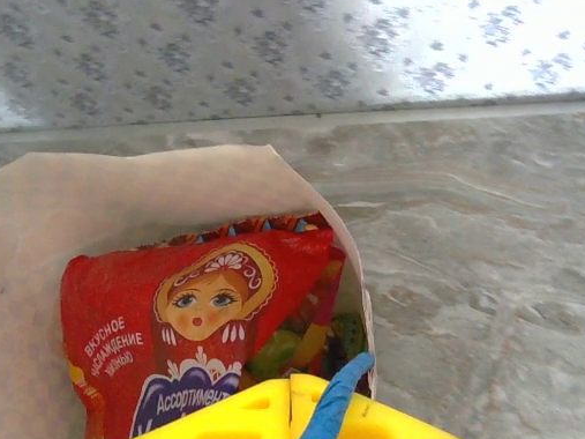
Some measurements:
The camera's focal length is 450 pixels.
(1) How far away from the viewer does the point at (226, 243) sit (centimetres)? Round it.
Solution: Depth: 25 centimetres.
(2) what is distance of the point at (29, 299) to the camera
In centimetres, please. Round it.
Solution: 30 centimetres.
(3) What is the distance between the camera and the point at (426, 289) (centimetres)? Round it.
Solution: The depth is 44 centimetres.
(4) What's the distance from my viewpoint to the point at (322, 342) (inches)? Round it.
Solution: 10 inches, roughly.
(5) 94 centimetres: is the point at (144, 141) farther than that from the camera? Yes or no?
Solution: No
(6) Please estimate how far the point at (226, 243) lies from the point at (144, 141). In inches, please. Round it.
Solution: I'd say 16 inches.
